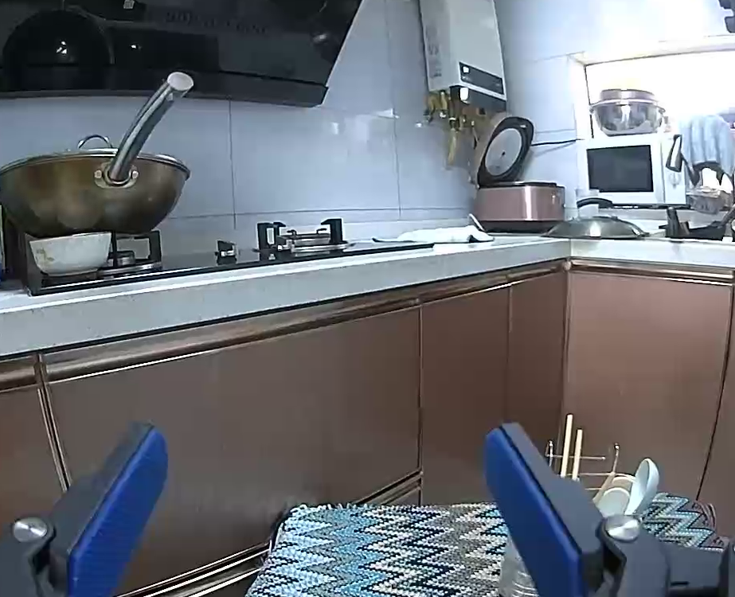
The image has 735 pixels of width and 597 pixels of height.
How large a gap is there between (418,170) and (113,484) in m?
1.602

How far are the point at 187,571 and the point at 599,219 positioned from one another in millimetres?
1245

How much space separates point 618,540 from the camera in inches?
3.07

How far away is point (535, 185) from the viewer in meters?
1.550

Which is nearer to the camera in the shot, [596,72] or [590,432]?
[590,432]

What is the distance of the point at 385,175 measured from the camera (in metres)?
1.505

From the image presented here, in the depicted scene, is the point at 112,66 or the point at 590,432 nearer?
the point at 112,66

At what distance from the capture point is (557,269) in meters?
1.151

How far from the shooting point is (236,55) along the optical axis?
3.247 feet

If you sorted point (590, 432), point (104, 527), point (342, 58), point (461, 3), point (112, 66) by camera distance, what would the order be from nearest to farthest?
point (104, 527) → point (112, 66) → point (590, 432) → point (342, 58) → point (461, 3)

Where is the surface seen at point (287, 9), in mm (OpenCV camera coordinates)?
(-170, -653, 952)

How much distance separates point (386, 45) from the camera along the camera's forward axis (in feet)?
4.822

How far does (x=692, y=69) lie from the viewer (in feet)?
4.351

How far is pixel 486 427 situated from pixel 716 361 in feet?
1.917

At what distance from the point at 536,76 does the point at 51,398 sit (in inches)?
74.87

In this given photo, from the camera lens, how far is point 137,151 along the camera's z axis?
20.99 inches

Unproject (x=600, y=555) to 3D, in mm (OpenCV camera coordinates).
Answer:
(46, 49, 77)

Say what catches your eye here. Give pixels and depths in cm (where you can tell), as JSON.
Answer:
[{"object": "basket", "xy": [597, 477]}, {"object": "wok", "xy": [95, 194], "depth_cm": 58.1}]
